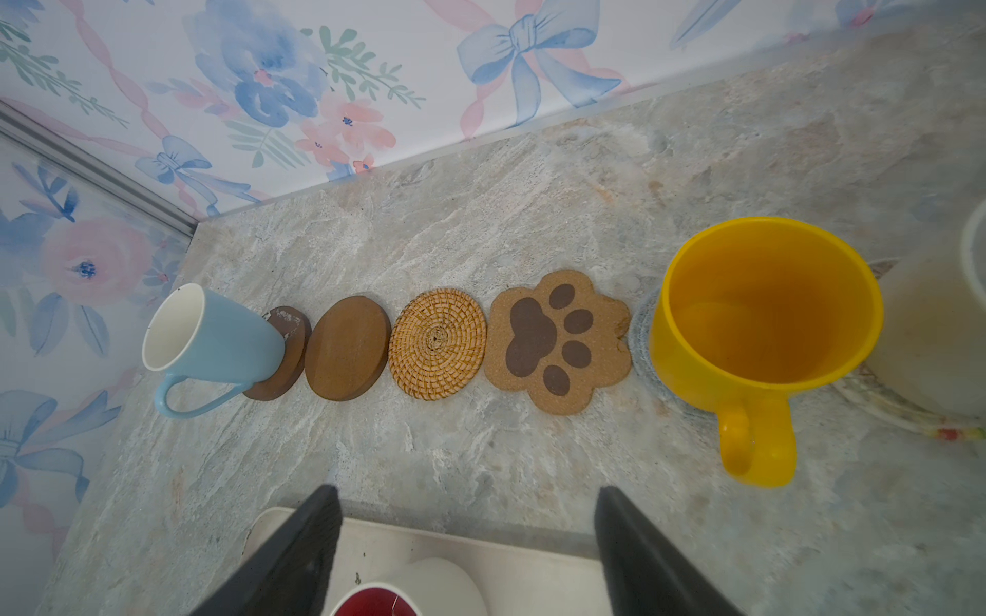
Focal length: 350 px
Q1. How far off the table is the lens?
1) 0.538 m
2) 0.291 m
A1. 2

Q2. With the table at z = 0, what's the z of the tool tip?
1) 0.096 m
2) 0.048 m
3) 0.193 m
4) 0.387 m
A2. 3

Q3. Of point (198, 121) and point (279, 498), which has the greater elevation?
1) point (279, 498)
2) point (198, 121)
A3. 2

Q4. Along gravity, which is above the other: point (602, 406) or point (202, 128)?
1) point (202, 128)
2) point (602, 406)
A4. 1

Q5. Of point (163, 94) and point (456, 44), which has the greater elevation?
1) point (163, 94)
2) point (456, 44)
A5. 1

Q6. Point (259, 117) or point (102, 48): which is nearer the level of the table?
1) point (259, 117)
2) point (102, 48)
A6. 1

